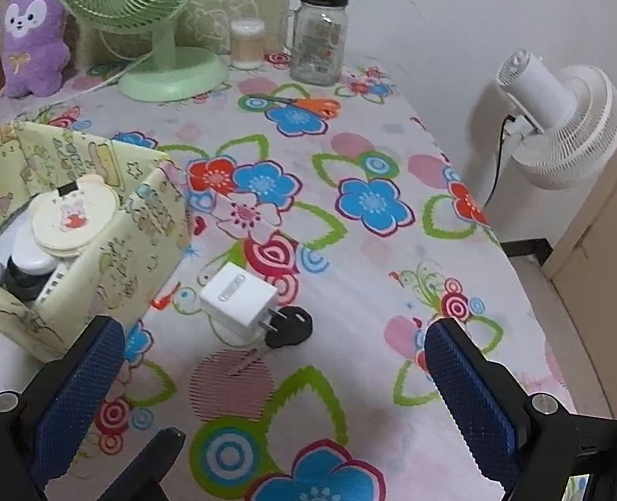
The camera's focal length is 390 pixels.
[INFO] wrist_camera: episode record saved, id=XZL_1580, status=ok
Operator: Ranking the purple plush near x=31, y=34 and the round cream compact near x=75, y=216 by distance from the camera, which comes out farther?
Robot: purple plush
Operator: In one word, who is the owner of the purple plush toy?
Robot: Indeterminable
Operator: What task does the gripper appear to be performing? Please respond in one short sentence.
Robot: The gripper appears to be approaching the small items on the table, possibly to pick one up.
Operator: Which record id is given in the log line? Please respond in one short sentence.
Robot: The record id given is XZL_1580.
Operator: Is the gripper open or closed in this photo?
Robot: It is open.
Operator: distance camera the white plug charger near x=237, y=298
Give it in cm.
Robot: 26.9
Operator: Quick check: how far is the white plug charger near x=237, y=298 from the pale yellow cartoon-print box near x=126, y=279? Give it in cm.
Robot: 7.8
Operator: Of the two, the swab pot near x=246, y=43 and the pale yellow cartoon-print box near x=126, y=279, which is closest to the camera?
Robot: pale yellow cartoon-print box
